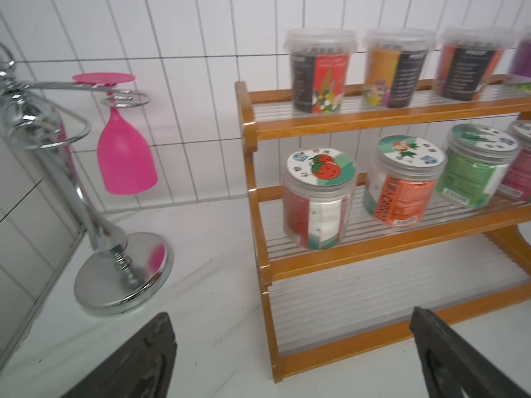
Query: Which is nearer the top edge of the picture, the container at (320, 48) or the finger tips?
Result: the container at (320, 48)
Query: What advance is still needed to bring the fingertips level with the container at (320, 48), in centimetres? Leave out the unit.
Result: 16.9
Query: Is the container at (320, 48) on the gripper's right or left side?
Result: right
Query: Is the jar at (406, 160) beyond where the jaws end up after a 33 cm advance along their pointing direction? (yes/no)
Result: no
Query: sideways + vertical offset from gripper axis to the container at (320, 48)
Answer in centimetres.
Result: right by 2.7 / up by 9.1
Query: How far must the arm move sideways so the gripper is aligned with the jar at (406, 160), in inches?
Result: right by 5.1
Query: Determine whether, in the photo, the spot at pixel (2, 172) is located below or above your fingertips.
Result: above
